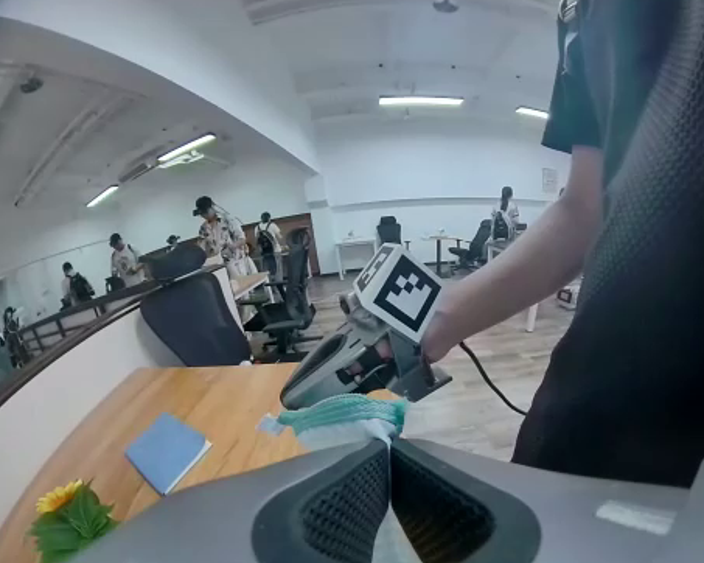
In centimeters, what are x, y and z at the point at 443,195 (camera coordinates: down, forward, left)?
(-176.6, 437.4, -175.4)

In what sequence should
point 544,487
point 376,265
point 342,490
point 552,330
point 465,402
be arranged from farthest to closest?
1. point 552,330
2. point 465,402
3. point 376,265
4. point 342,490
5. point 544,487

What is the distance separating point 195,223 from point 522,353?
610.1cm

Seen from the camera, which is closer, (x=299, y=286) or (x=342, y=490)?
(x=342, y=490)

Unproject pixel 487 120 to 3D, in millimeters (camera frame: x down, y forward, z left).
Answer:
(-3305, 3806, -2480)

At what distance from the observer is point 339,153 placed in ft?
14.52

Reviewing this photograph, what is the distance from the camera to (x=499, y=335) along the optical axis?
1.95 meters

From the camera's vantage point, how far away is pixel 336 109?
4.04 meters

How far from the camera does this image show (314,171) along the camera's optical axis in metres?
4.30

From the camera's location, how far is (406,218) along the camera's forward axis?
15.221ft

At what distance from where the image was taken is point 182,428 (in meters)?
0.43

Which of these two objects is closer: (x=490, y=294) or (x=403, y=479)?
(x=403, y=479)

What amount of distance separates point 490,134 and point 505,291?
5.32 metres

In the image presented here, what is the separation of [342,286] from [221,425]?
3862 millimetres

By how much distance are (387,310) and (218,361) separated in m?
1.17

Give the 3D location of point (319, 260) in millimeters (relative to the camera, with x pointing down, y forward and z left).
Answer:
(-450, 5063, 695)

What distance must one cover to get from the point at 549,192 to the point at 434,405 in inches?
208.43

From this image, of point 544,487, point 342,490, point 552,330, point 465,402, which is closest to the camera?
point 544,487

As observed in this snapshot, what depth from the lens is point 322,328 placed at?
269.7cm

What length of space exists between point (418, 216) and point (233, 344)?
424.3 centimetres

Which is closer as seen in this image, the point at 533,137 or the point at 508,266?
the point at 508,266

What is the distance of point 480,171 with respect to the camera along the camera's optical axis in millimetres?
4110

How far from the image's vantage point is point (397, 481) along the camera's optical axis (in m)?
0.08
